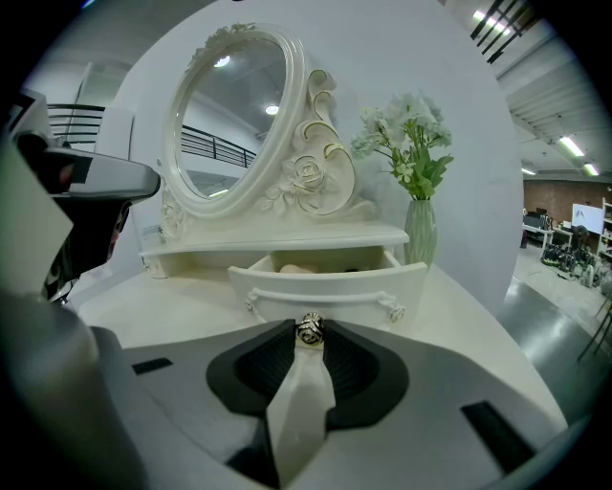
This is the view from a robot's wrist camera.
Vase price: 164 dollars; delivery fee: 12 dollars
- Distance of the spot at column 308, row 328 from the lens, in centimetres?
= 10.0
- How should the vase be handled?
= Grip it gently and keep it upright so it doesn't tip over or break.
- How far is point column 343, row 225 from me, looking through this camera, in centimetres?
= 25.5
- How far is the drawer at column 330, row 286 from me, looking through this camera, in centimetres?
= 10.5
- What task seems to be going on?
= Putting away or taking out a small item at a dresser drawer
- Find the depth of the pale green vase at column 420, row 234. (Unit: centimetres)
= 18.5
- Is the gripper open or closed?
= The gripper is nearly closed, with its tips around a small ornate object.
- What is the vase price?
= 164 dollars
